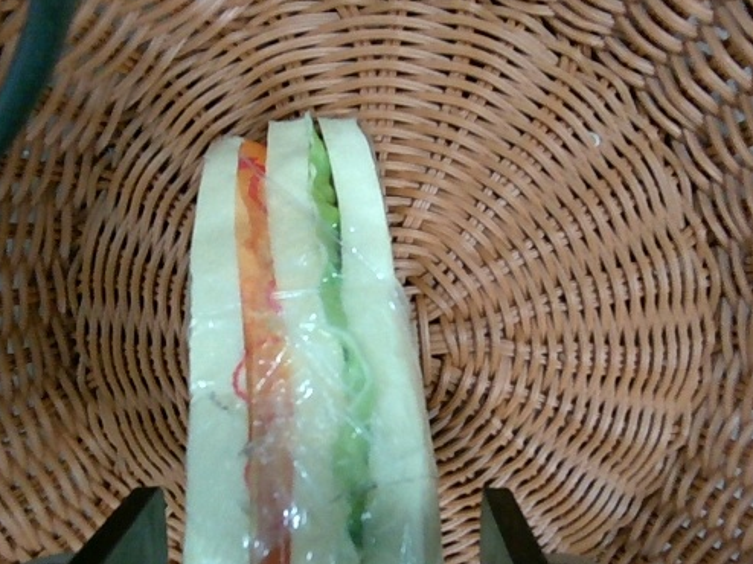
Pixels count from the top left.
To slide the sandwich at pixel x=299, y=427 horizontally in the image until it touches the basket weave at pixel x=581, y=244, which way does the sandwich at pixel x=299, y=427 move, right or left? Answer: right
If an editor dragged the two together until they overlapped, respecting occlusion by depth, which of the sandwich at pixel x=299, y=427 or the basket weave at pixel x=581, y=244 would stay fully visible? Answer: the sandwich
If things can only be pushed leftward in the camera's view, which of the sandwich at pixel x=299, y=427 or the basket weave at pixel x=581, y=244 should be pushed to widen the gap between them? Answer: the sandwich
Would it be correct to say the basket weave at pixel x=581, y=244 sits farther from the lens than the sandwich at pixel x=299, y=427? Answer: yes
